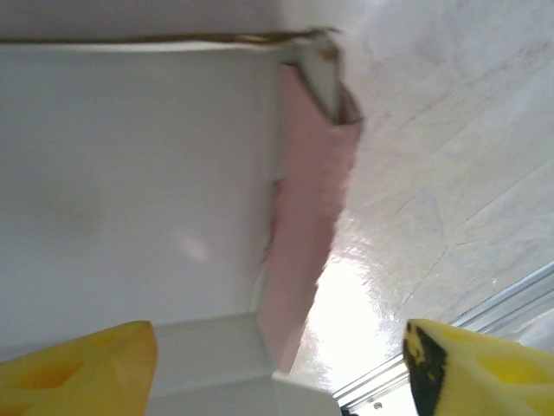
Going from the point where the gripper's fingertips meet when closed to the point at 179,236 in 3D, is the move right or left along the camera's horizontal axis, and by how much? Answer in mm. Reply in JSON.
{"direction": "left", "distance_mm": 34}

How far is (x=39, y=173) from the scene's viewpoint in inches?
3.57

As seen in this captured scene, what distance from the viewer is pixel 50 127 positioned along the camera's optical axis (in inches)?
3.25

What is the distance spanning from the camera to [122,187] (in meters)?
0.10

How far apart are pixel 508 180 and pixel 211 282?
5.04 inches

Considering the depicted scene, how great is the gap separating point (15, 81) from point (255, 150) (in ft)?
0.19

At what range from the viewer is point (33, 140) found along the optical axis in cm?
8.4

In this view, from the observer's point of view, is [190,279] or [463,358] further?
[190,279]

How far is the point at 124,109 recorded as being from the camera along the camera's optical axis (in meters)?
0.08

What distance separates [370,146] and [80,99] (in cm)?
8.2

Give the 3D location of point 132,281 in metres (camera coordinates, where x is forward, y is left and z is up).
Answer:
(0.132, 0.054, -0.028)

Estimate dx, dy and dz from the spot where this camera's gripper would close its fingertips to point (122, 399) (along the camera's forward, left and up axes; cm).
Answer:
(-1.7, 3.5, -0.8)

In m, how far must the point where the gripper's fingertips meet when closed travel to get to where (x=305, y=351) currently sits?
0.14

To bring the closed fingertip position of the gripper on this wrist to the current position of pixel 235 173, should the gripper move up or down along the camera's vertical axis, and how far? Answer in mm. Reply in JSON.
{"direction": "up", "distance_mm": 46}

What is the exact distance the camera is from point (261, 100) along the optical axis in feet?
0.29

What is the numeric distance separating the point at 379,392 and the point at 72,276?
1.026 ft

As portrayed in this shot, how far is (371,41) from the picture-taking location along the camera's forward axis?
0.08 m

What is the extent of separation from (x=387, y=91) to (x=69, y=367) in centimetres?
10.3

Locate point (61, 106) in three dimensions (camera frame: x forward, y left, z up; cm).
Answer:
(8.0, 5.0, 2.4)

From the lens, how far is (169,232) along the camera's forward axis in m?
0.12

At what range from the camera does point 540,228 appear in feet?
0.55

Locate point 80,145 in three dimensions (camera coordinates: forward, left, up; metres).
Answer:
(0.087, 0.050, 0.017)

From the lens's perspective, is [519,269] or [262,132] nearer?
[262,132]

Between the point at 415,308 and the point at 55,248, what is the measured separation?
19.1cm

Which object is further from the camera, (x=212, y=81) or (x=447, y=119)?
(x=447, y=119)

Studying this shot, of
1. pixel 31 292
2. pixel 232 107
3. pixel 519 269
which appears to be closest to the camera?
pixel 232 107

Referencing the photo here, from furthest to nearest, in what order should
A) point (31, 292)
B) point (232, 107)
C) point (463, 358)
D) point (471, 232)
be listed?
point (471, 232)
point (31, 292)
point (232, 107)
point (463, 358)
